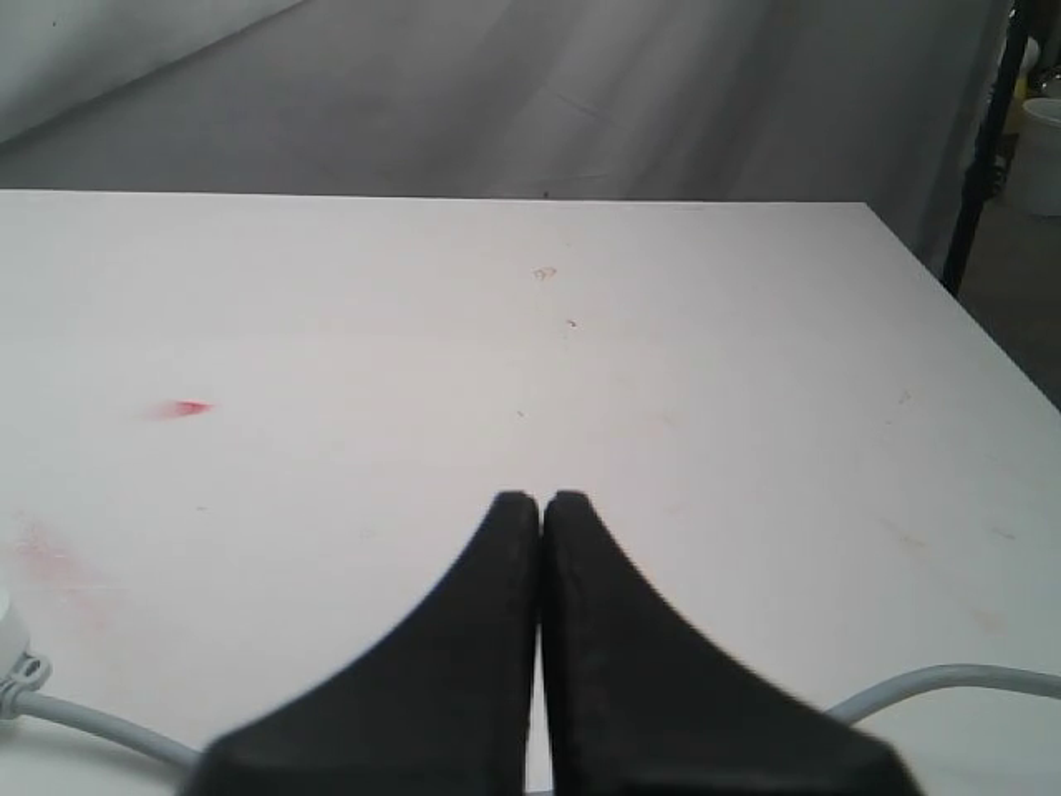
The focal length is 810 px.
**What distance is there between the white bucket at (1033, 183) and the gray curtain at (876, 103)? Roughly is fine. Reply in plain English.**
About 1966 mm apart.

